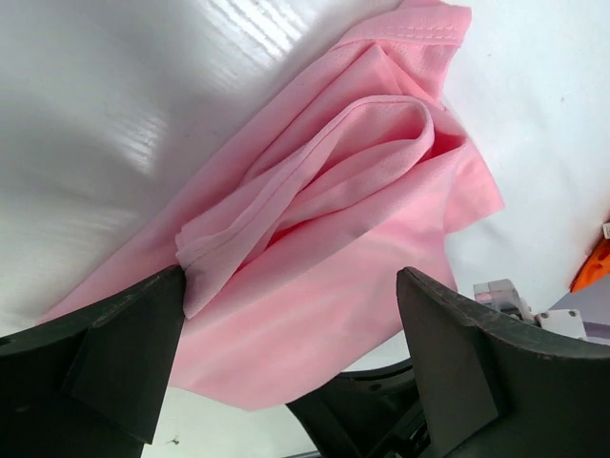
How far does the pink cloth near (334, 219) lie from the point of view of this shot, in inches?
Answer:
The camera is 6.1 inches from the pink cloth near (334, 219).
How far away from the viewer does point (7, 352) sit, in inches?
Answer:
Its depth is about 2.7 inches.
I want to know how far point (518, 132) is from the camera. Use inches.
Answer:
9.9 inches.
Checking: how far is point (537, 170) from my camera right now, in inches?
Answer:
11.6 inches, roughly.
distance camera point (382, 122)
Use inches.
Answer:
About 6.1 inches.
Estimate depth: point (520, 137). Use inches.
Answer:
10.1 inches from the camera.
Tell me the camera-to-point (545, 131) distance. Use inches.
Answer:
Approximately 10.5 inches.
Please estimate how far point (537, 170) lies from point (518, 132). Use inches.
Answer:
About 2.4 inches, straight-line.
